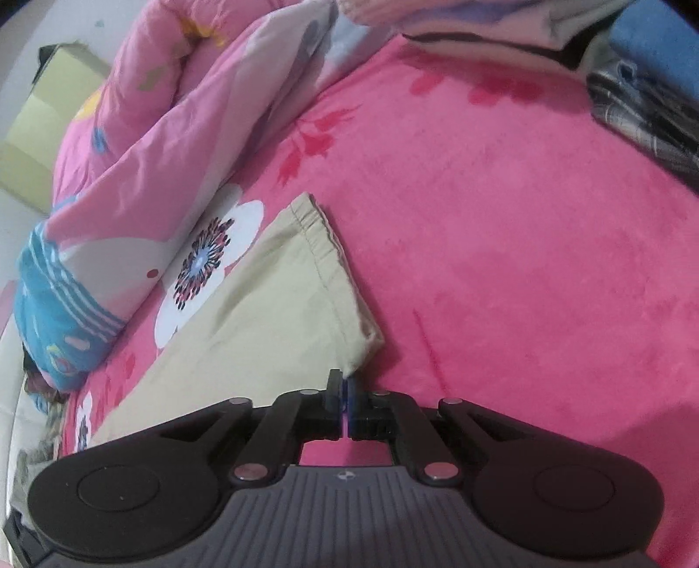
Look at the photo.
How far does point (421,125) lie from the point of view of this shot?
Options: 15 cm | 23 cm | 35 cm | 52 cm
23 cm
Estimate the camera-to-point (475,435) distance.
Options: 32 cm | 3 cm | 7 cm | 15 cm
7 cm
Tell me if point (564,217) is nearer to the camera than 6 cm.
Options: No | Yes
No
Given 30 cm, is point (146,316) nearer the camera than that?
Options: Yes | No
No
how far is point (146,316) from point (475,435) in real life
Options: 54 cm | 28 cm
54 cm
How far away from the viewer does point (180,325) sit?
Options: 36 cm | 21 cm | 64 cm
36 cm
